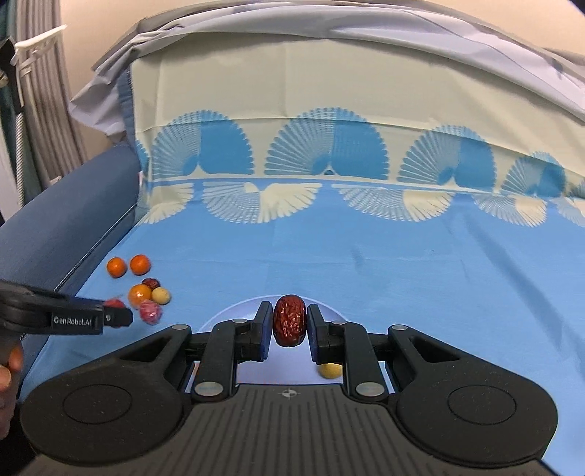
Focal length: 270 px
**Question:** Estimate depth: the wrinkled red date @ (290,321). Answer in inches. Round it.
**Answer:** 5

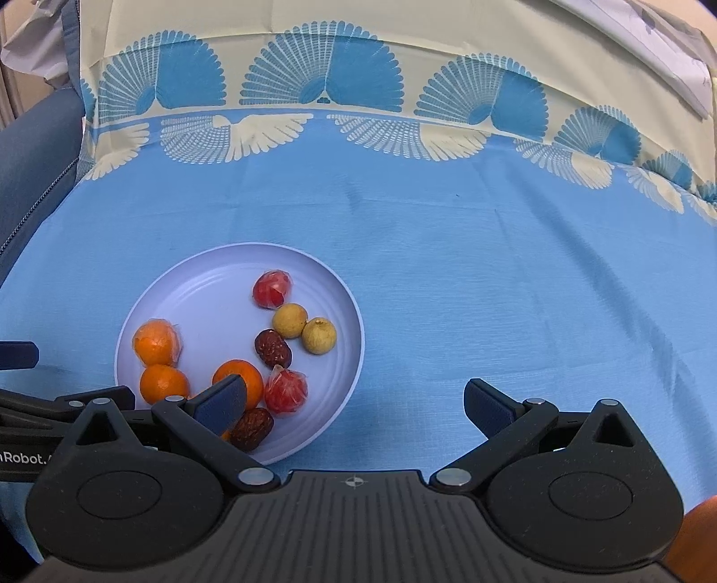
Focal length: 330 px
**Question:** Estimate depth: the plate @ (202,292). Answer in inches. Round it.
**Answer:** 11

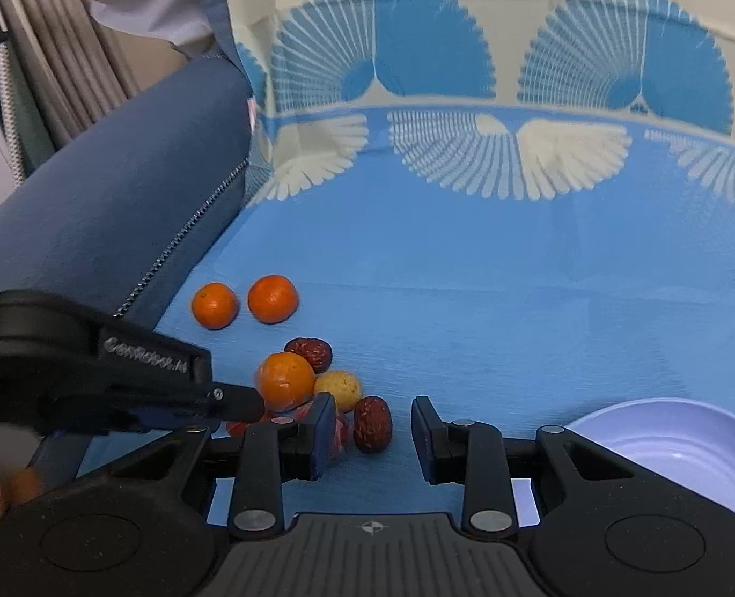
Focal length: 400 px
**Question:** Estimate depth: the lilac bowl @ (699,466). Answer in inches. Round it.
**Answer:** 6

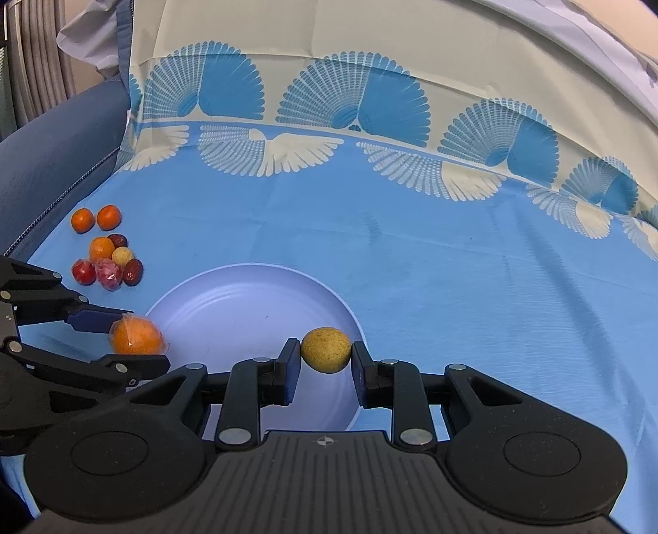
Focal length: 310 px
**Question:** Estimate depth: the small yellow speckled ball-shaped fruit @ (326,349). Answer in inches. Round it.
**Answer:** 5

